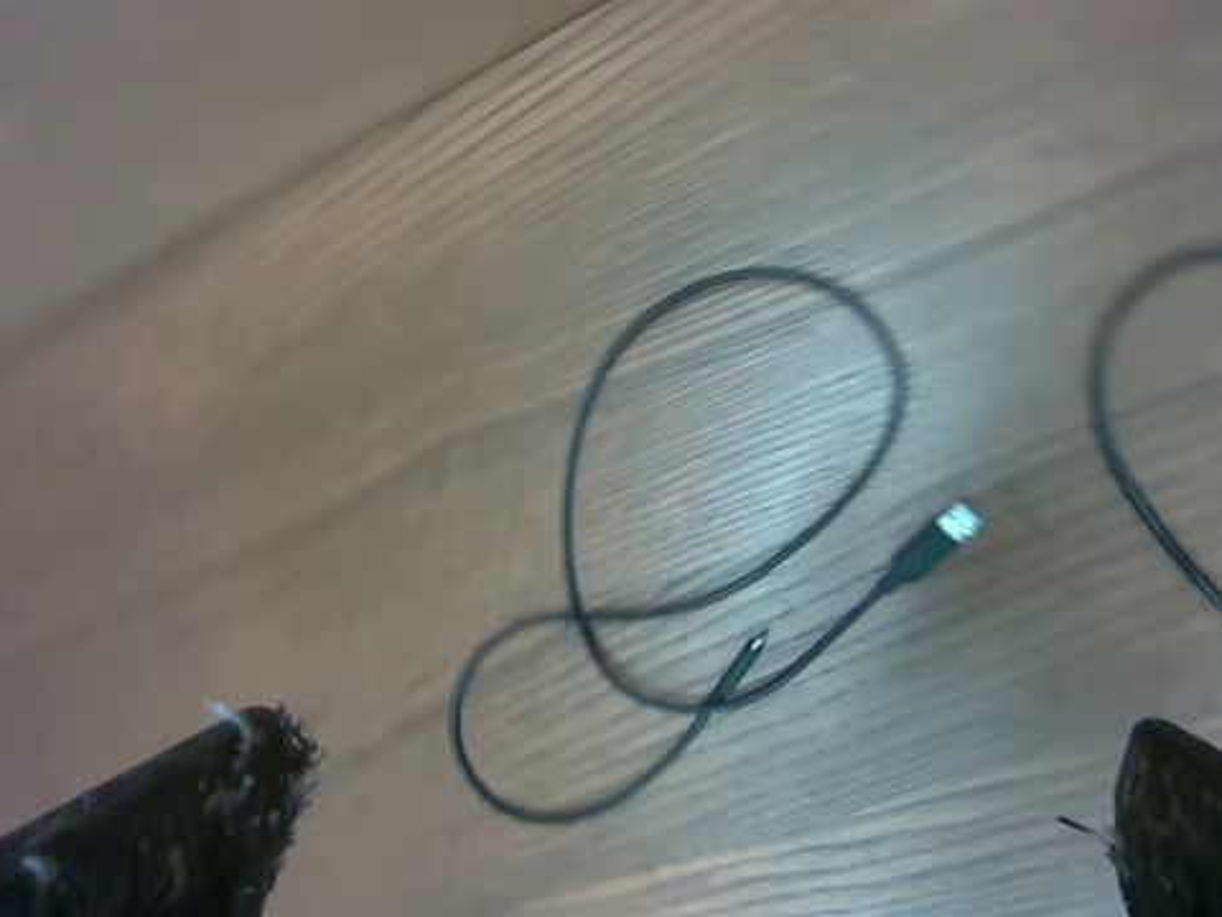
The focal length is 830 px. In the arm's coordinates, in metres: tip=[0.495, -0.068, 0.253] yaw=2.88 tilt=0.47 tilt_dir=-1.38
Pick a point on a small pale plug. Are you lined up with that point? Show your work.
Small pale plug: at (955, 533)
Spot straight below the gripper: (859, 534)
Gap right in the image ≈ 0.039 m
Gap up in the image ≈ 0.001 m
Image right, in the arm's axes = (cos(yaw), sin(yaw)) = (cos(2.88), sin(2.88)) = (-0.966, 0.259)
Image up, in the arm's axes = (-sin(yaw), cos(yaw)) = (-0.259, -0.966)
Move = gap right · image right + gap up · image up = 0.039 · (-0.966, 0.259) + 0.001 · (-0.259, -0.966) = (-0.038, 0.009) m
Target = tip + move = (0.495, -0.068) + (-0.038, 0.009) = (0.457, -0.059) m
Length of the move = √((-0.038)² + 0.009²) = 0.039 m
Lined up (within 0.02 m)? 0.039 ≥ 0.02, so no
